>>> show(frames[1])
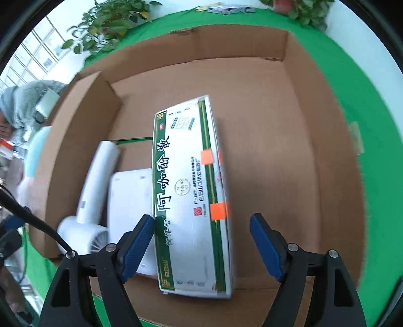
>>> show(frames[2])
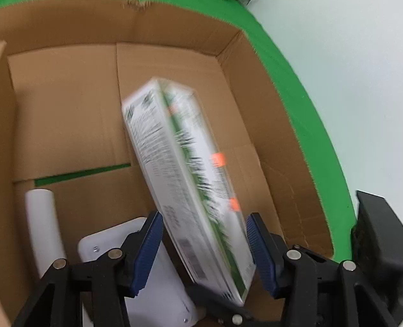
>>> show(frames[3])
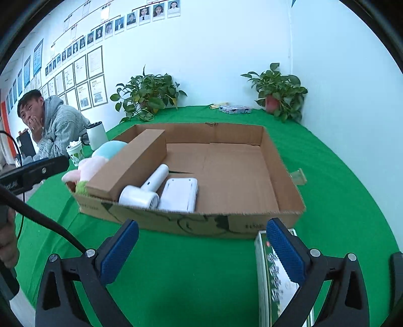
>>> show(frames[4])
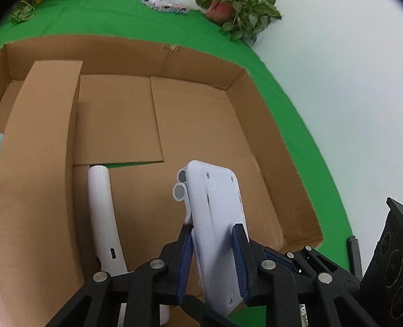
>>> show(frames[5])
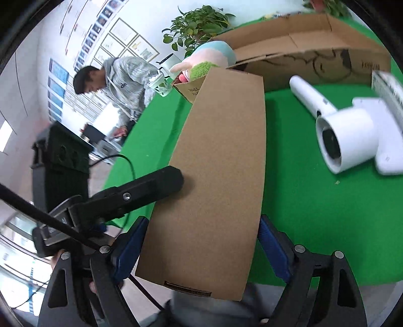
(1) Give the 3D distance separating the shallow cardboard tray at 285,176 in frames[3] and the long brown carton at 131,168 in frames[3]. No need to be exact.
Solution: Roughly 0.28 m.
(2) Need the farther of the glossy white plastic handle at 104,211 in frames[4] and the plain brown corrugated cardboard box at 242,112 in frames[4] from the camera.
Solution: That's the plain brown corrugated cardboard box.
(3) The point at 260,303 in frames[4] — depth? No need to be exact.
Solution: It's about 0.06 m away.
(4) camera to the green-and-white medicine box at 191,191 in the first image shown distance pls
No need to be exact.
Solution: It's 0.11 m away.
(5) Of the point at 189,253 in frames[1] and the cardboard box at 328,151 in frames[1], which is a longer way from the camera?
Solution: The cardboard box at 328,151 in frames[1] is further.
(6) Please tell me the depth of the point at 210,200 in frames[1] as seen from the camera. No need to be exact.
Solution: About 0.10 m.
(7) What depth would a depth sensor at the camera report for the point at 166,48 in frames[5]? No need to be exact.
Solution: It's 1.09 m away.
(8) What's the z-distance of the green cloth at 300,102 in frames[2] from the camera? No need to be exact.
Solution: About 0.50 m from the camera.
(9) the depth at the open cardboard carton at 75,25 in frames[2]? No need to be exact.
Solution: It's roughly 0.16 m from the lens.
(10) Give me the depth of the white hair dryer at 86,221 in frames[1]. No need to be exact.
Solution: The depth is 0.13 m.
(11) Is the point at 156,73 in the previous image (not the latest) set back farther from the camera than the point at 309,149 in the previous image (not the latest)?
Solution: No.
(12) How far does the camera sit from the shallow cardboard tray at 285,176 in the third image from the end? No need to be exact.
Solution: About 0.26 m from the camera.
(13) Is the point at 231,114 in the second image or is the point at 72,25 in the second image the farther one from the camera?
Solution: Looks like the point at 231,114 in the second image.
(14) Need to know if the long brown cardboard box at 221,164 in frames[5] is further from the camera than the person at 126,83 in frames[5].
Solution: No.
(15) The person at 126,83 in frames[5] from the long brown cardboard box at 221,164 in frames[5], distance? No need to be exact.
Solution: 1.12 m or so.
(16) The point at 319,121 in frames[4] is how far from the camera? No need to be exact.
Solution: It's roughly 0.57 m from the lens.
